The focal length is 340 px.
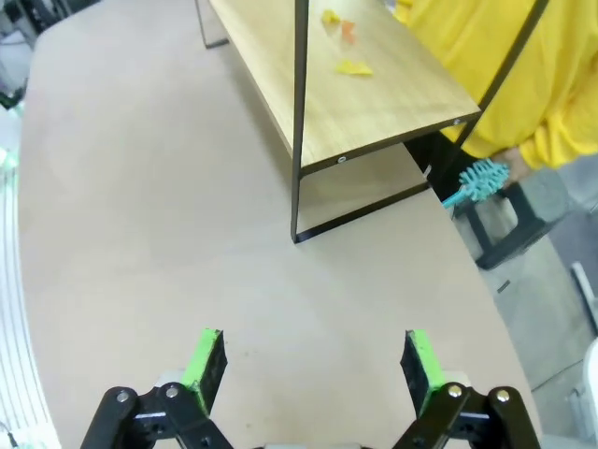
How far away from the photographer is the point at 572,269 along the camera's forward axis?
1126 mm

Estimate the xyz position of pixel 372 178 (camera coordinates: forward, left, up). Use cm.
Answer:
(41.9, -10.2, 7.2)

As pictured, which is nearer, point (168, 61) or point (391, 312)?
point (391, 312)

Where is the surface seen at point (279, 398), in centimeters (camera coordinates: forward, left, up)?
(33.9, 1.3, -17.6)

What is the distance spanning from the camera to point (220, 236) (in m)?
0.416

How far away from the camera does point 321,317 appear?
365 mm

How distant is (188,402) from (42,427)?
0.569 meters

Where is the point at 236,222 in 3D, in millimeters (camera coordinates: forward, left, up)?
(421, 69, 16)

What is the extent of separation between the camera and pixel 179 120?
495 mm

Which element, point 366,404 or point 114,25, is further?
point 114,25

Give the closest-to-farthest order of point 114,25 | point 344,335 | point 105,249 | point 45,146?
point 344,335
point 105,249
point 45,146
point 114,25

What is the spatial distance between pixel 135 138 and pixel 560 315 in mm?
1554

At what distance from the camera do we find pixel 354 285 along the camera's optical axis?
37.4 cm

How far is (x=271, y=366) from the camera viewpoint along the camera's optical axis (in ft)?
1.158

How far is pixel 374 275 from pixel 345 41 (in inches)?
9.93

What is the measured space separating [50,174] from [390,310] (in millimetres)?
597

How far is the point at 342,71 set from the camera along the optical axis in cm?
28.2

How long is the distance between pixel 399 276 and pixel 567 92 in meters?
0.399

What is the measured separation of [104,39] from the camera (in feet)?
2.097

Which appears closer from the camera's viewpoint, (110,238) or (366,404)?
(366,404)

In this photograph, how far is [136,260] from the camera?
0.419m

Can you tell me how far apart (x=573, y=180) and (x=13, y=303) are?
72.32 inches

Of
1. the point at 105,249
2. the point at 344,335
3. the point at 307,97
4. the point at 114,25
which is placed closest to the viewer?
the point at 307,97
